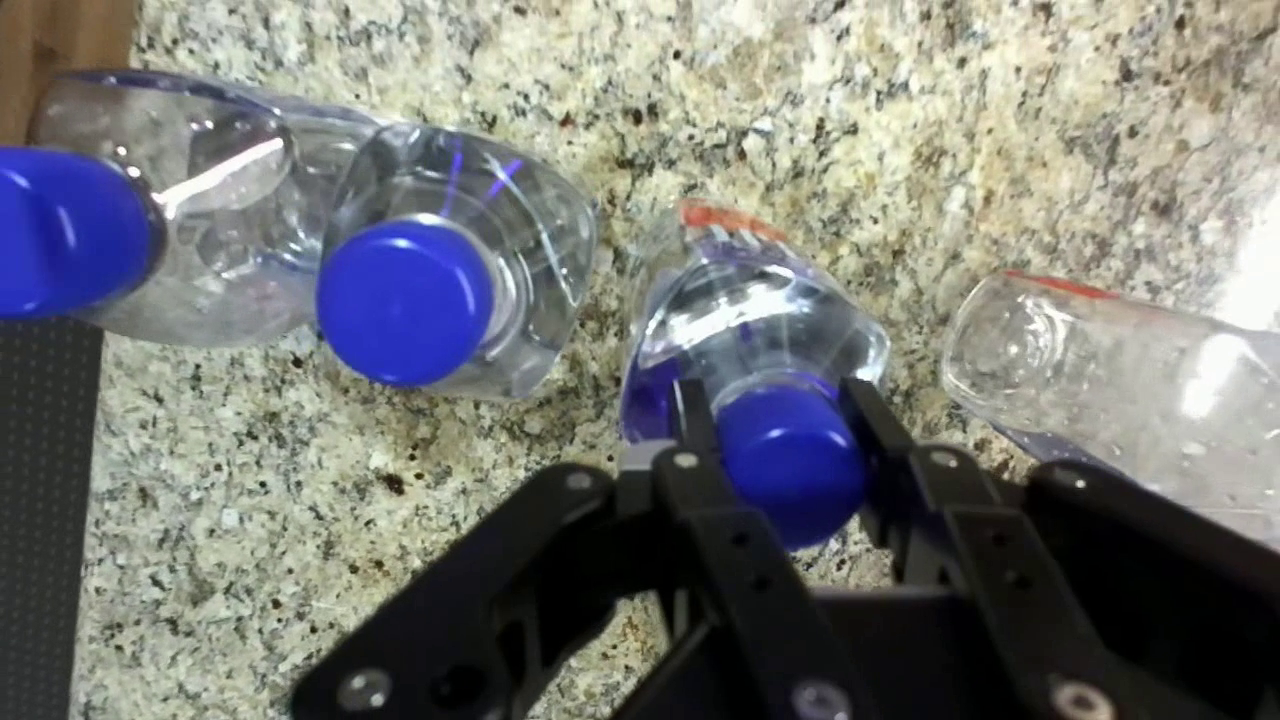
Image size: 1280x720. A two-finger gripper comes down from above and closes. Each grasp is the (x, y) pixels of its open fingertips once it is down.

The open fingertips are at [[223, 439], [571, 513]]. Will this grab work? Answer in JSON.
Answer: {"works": false, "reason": "misses"}

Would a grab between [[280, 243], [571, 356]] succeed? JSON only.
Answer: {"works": true}

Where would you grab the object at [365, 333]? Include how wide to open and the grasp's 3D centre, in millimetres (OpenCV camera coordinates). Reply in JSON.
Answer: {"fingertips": [[263, 240], [607, 302]], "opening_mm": 74, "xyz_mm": [-45, -20, 158]}

